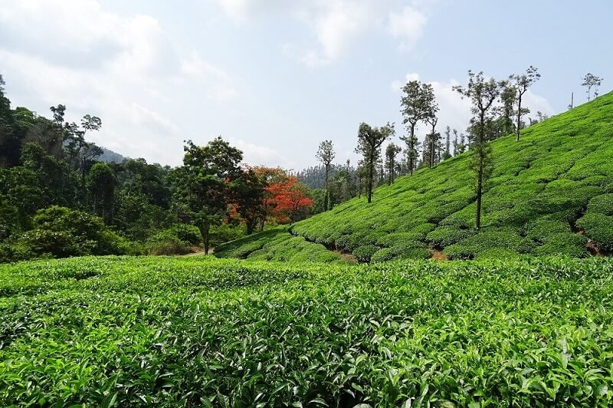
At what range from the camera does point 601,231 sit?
1617cm

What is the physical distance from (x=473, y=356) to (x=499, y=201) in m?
22.6

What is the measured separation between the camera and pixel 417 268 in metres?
11.2

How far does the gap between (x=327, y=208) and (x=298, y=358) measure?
5474 cm

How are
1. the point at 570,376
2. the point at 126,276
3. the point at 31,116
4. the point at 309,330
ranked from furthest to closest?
the point at 31,116 > the point at 126,276 > the point at 309,330 > the point at 570,376

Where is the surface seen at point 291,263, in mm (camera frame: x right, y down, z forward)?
(-782, 3106, 17891)

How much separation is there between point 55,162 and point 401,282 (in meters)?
50.7

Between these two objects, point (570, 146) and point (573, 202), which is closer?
point (573, 202)

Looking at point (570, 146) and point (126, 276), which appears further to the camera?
point (570, 146)

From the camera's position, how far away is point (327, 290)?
7250 mm

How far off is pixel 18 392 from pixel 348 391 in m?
3.09

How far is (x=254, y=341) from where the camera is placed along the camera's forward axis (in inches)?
167

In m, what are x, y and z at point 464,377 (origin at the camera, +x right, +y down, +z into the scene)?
(1.44, 1.58, 3.11)

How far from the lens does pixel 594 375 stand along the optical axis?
293 cm

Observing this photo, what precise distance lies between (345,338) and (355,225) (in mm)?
22990

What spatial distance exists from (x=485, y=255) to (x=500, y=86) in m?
32.2

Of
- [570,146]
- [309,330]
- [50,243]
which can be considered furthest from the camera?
[570,146]

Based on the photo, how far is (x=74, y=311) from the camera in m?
6.68

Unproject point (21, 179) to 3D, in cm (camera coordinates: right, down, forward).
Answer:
(-2647, -224, 3172)

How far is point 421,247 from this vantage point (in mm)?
19922

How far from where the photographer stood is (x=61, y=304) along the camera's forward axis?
305 inches

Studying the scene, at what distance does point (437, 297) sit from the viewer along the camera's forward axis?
6.25 m
